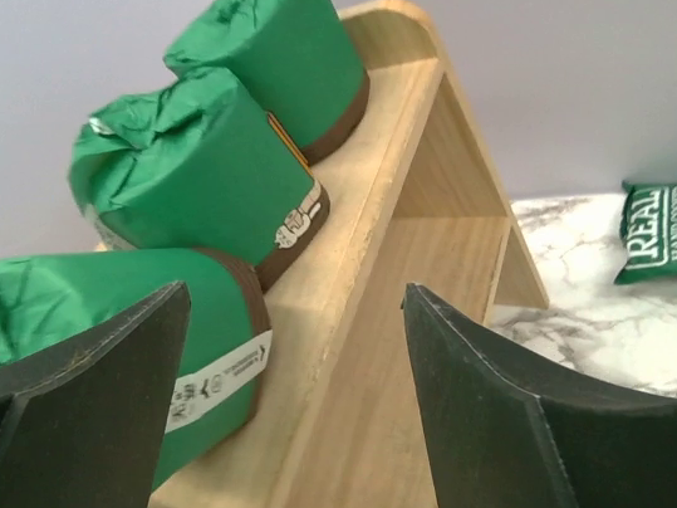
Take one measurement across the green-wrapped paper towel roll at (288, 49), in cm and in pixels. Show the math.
Physical span ≈ 13.4 cm
Edges: (215, 1), (366, 101)
Span in the image = sqrt((366 - 215)^2 + (101 - 1)^2) = 181 px
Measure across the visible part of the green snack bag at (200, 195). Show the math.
Physical span ≈ 14.9 cm
Edges: (126, 95), (268, 287)
Span in the image = sqrt((268 - 126)^2 + (287 - 95)^2) = 239 px
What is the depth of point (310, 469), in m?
0.47
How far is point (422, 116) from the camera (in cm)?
36.2
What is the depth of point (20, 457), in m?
0.06
